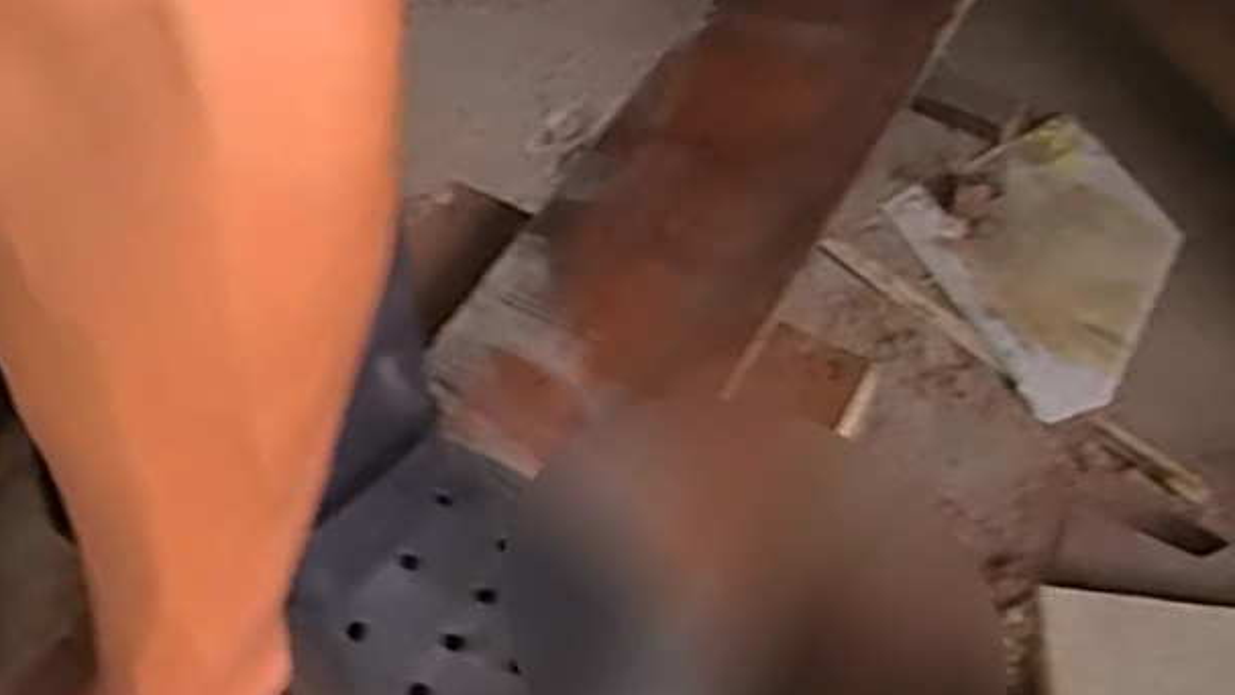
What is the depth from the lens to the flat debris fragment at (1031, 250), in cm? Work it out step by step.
Edge pixels: (947, 174), (1114, 396)
Real size across the line of sight ≈ 19.2 cm
Size in pixels = √((1114 − 947)² + (396 − 174)²) = 278 px
Focal length ≈ 1250 px
Distance from the camera = focal length × real size ÷ size in pixels = 1250 × 19.2 ÷ 278 = 86.3 cm
